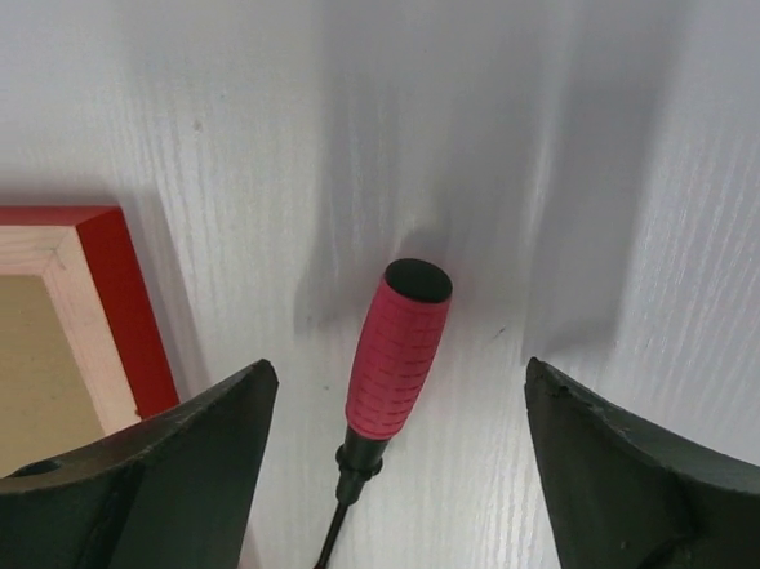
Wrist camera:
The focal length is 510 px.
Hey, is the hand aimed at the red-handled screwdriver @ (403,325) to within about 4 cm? yes
